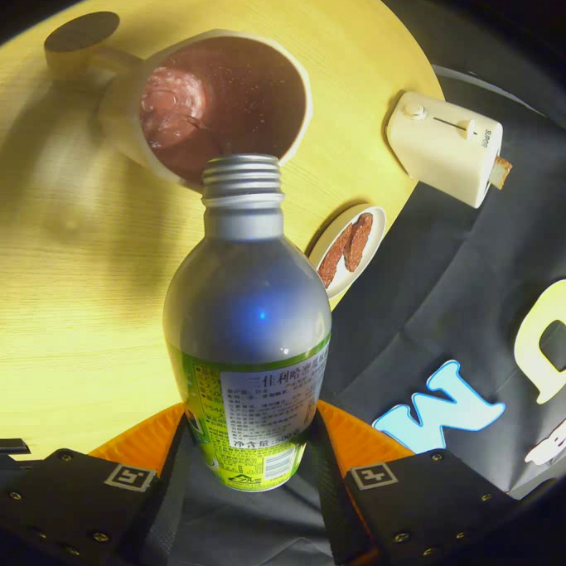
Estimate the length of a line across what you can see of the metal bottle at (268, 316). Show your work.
Real span ≈ 5.7 cm
Edges: (166, 342), (328, 302)
Span in pixels = √((328 - 166)² + (342 - 302)²) = 167 px
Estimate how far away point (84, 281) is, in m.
0.205
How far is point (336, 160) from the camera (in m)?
0.290
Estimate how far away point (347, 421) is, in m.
0.110
